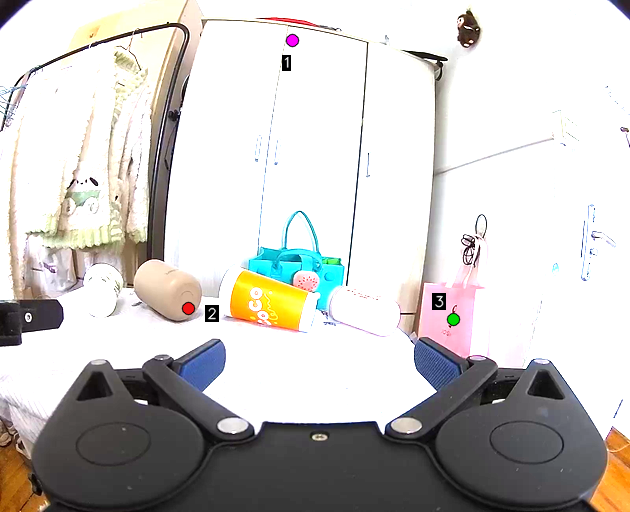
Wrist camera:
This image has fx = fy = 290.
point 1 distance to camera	90.0 centimeters.
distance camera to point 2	39.3 centimeters.
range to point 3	87.1 centimeters.
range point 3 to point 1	121.4 centimeters.
